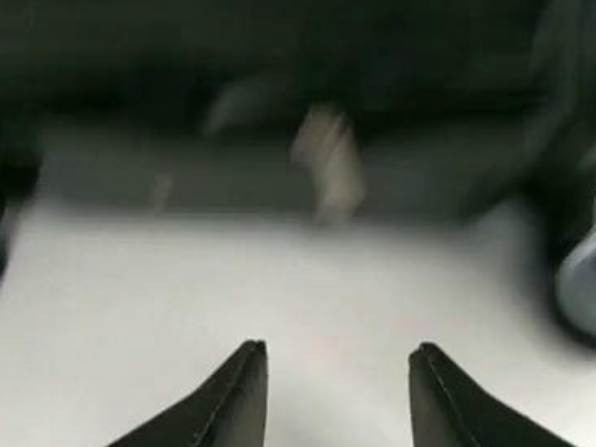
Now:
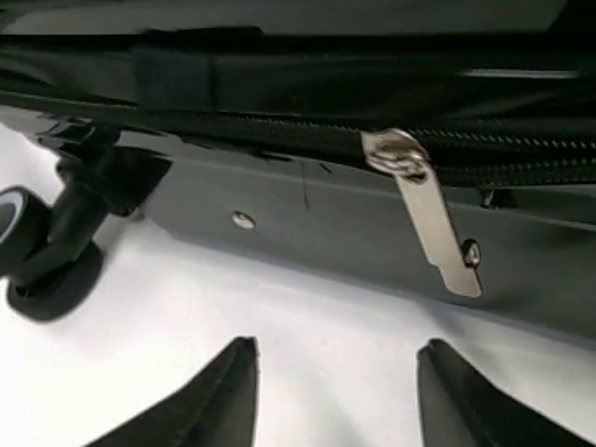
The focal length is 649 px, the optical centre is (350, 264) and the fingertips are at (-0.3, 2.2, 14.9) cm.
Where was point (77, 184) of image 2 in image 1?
out of view
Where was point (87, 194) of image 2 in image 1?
out of view
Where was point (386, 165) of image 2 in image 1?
[323, 133]
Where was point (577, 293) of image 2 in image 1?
[402, 195]
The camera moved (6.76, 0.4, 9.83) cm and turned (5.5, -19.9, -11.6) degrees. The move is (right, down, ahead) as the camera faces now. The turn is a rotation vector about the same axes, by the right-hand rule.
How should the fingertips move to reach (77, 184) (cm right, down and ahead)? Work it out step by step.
Match in image 1: out of view, so can't triangulate
Depth by eye ≈ 32.0 cm
Right of the camera = (x - centre x) × depth / focal length = (77 - 350) × 32.0 / 649 = -13.5 cm
Down from the camera = (y - centre y) × depth / focal length = (184 - 264) × 32.0 / 649 = -3.9 cm
From the fingertips = (right, down, depth) - fingertips = (-13.5, -3.9, 32.0) - (-0.3, 2.2, 14.9) = (-13.2, -6.1, 17.1) cm
If I closed now, would that point be between the fingertips? no
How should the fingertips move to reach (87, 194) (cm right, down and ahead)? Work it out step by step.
Match in image 1: out of view, so can't triangulate
Depth by eye ≈ 32.0 cm
Right of the camera = (x - centre x) × depth / focal length = (87 - 350) × 32.0 / 649 = -13.0 cm
Down from the camera = (y - centre y) × depth / focal length = (194 - 264) × 32.0 / 649 = -3.5 cm
From the fingertips = (right, down, depth) - fingertips = (-13.0, -3.5, 32.0) - (-0.3, 2.2, 14.9) = (-12.7, -5.7, 17.1) cm
If I closed now, would that point be between the fingertips? no
